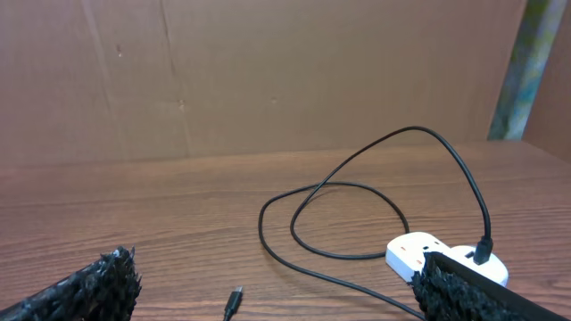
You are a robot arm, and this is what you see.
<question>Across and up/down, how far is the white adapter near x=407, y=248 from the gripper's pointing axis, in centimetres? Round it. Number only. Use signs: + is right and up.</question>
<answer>+14, -16</answer>
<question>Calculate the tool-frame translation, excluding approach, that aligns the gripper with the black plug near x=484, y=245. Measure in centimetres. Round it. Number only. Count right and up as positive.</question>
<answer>+18, -10</answer>
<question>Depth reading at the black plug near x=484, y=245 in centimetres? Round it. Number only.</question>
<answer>25</answer>
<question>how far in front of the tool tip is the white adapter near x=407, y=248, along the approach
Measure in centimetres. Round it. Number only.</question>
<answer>18</answer>
